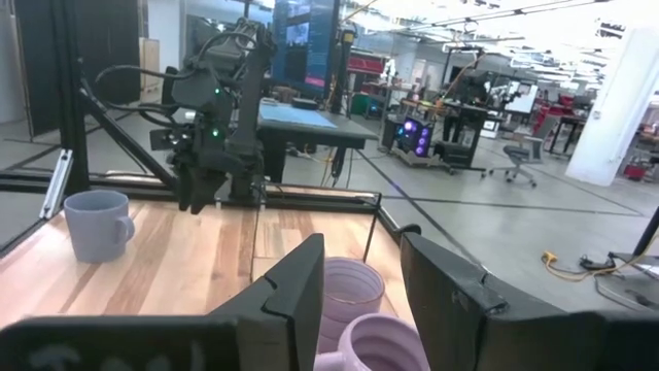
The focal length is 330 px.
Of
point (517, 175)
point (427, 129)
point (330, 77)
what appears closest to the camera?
point (330, 77)

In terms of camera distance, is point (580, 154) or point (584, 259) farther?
point (580, 154)

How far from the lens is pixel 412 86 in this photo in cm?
511.5

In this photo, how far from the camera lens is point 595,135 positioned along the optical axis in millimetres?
4597

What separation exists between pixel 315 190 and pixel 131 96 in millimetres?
4318

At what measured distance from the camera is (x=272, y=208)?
32.77 inches

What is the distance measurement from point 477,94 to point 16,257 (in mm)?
4796

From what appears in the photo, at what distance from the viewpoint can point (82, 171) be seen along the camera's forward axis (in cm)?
72.0

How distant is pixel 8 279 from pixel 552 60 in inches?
247.87

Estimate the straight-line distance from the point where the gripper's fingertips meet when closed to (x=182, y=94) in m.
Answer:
0.470

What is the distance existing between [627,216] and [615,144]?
3.454 ft

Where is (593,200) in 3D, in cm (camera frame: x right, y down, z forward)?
(344.6, 16.9, 432.6)

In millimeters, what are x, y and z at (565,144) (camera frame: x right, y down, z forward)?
(3926, -713, 5516)

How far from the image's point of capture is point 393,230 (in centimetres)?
80.4

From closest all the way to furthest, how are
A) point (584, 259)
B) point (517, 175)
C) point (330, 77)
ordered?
point (330, 77), point (584, 259), point (517, 175)

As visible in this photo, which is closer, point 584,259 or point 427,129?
point 584,259

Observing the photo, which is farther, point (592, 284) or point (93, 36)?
point (93, 36)

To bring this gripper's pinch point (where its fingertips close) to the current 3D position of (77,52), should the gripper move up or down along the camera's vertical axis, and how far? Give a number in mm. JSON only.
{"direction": "up", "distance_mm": 280}

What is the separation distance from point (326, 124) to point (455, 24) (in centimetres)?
471.3

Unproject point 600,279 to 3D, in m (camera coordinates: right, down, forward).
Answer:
(2.032, 0.693, 2.482)

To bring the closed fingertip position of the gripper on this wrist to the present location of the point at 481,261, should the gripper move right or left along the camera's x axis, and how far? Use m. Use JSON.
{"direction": "right", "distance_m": 1.111}

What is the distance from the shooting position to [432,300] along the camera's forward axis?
0.080m

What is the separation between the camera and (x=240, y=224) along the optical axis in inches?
28.87

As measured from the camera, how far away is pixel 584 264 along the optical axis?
2646 mm

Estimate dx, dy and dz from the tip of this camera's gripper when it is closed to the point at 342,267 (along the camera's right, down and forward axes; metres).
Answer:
(0.005, 0.083, 0.317)

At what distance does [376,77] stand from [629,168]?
14.220 feet

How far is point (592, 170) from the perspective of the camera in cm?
467.9
